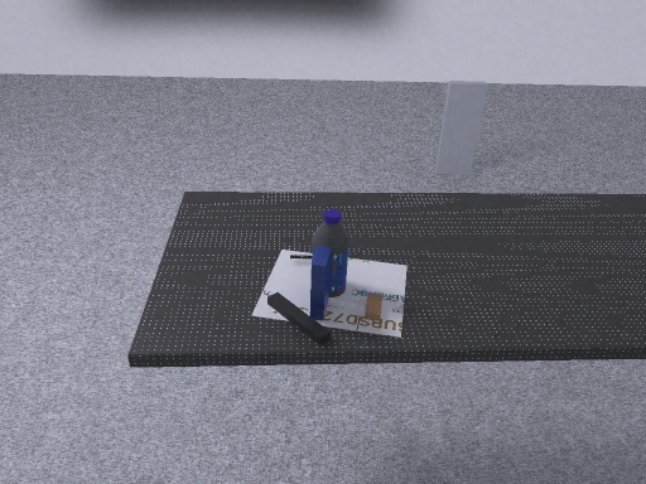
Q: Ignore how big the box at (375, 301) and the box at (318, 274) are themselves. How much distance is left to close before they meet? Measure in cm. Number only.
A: 7.0
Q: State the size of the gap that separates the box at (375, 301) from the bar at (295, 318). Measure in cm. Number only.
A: 8.1
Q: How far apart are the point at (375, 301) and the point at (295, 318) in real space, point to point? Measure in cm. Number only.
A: 15.0
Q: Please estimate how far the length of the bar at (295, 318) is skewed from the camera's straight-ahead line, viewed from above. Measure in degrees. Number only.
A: 43
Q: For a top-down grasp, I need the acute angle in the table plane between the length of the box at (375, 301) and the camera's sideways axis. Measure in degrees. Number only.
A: 82
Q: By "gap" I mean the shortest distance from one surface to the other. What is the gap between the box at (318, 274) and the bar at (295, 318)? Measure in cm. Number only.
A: 0.7
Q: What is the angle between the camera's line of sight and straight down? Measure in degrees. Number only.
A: 59
